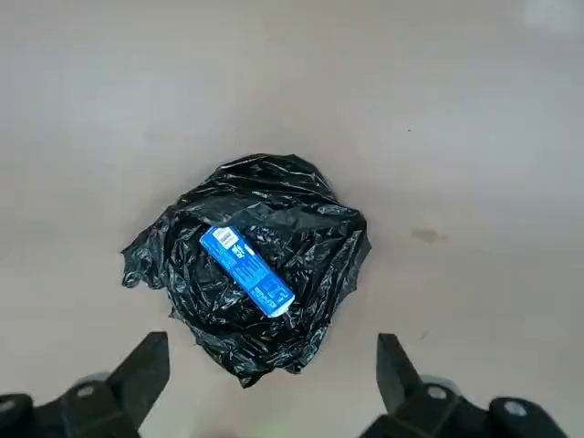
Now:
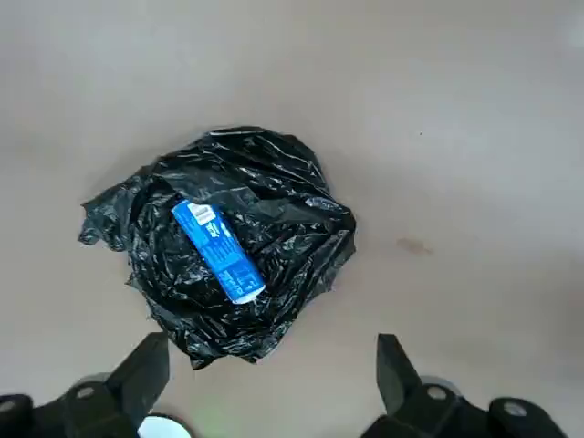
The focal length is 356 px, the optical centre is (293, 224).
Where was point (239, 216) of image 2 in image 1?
[260, 237]
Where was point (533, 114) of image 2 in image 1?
[509, 92]
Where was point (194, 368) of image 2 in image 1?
[243, 386]
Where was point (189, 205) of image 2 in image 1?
[213, 233]
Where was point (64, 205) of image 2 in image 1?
[105, 256]
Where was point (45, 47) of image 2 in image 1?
[74, 124]
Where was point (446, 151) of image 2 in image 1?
[436, 141]
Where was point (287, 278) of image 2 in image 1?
[315, 286]
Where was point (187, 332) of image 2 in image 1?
[231, 353]
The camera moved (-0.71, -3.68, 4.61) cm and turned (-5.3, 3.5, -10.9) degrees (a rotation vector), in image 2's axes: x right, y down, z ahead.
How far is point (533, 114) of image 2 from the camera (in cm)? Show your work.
Match in image 1: (509, 92)
Lens distortion: small
With the camera's turn undone = (509, 92) rotated by (5.3, -3.5, 10.9) degrees = (511, 101)
Disparity in x = 511 - 533 = -22 px
Pixels from centre = 511 - 293 = 218 px
Depth = (focal length * move right - pixels from centre * move ahead) / disparity = (356 * (-0.71) - 218 * 4.61) / (-22) = (-252.76 - 1004.98) / (-22) = -1257.74 / (-22) = 57.2 cm
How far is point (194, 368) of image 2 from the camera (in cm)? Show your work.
Match in image 1: (243, 386)
Lens distortion: small
With the camera's turn undone = (243, 386) rotated by (5.3, -3.5, 10.9) degrees = (197, 336)
Disparity in y = 336 - 368 = -32 px
Pixels from centre = 336 - 224 = 112 px
Depth = (focal length * move down - pixels from centre * move ahead) / disparity = (356 * (-3.68) - 112 * 4.61) / (-32) = (-1310.08 - 516.32) / (-32) = -1826.4 / (-32) = 57.1 cm
